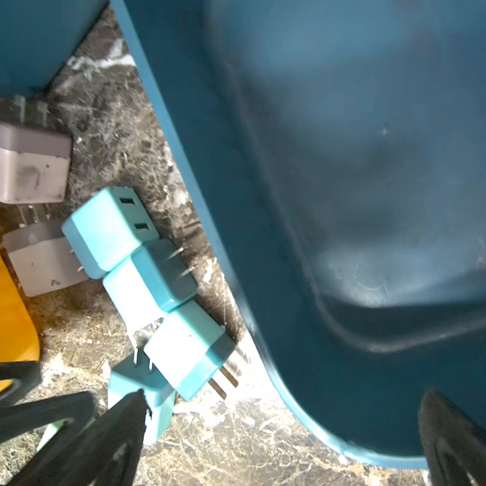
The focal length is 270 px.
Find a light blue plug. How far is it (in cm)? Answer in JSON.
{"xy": [105, 230], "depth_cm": 16.9}
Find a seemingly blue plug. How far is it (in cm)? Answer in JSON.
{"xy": [189, 348], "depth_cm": 16.8}
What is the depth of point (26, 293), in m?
0.196
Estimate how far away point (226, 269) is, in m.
0.107
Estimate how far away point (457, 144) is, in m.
0.137
